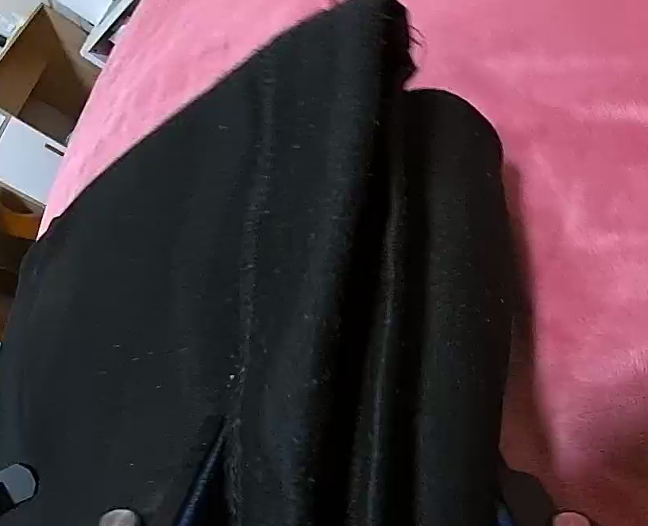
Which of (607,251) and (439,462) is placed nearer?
(439,462)

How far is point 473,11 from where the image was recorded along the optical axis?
7.32 inches

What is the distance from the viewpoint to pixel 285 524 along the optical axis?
0.271 feet

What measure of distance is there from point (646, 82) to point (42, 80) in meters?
2.67

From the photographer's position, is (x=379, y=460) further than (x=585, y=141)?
No

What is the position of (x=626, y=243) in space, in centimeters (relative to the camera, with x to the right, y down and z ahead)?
(8.2, -0.7, 11.7)

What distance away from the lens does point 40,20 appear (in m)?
1.86

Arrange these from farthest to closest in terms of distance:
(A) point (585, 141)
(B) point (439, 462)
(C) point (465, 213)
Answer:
(A) point (585, 141)
(C) point (465, 213)
(B) point (439, 462)

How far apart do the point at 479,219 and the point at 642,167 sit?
2.33 inches

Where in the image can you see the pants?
[267,260]

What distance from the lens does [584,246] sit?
0.13m

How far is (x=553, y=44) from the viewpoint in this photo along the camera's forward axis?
15.5 centimetres

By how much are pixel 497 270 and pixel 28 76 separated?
8.084ft

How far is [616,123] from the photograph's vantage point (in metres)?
0.13

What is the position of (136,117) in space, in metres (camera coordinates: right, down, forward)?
(-0.176, -0.140, 0.428)

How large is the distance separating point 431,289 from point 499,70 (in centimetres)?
11.1

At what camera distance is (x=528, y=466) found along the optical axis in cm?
11.4

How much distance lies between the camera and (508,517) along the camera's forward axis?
7.4 centimetres
